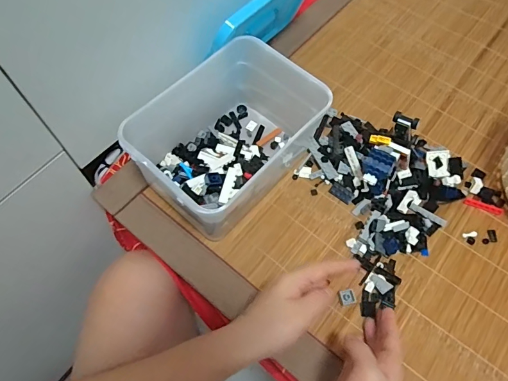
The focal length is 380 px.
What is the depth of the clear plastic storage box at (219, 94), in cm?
46.8
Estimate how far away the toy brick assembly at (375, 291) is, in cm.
44.6
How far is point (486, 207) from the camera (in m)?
0.492
